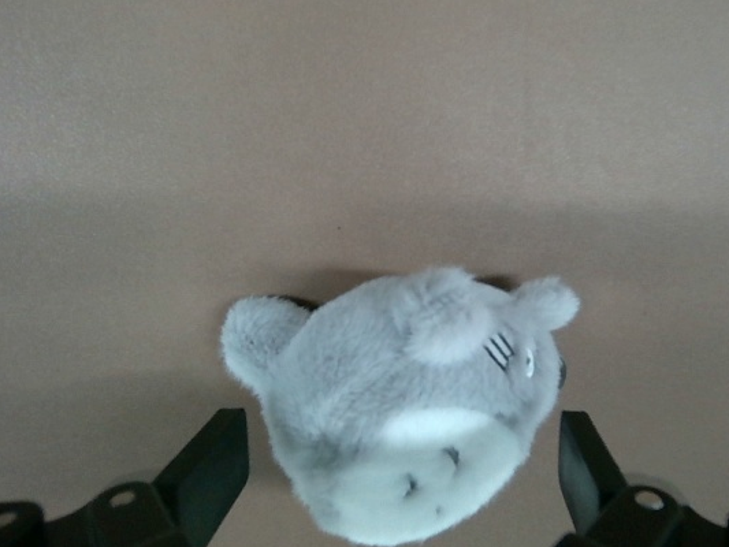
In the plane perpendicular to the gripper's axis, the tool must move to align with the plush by 3 mm right and 27 mm up.
